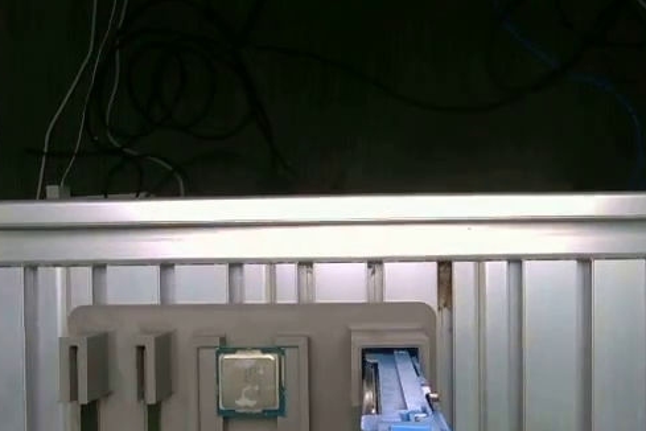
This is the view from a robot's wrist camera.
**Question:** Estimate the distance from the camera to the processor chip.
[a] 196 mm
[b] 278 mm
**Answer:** b

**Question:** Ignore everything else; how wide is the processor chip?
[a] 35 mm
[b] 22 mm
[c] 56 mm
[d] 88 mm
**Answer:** a

